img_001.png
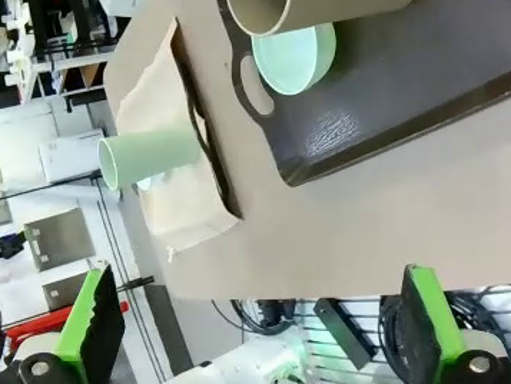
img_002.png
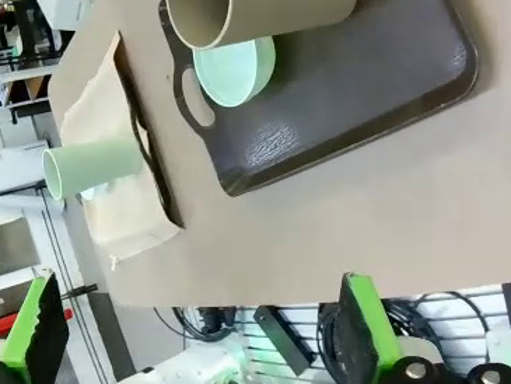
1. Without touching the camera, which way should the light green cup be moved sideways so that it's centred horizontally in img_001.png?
Right
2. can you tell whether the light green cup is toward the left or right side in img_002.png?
Left
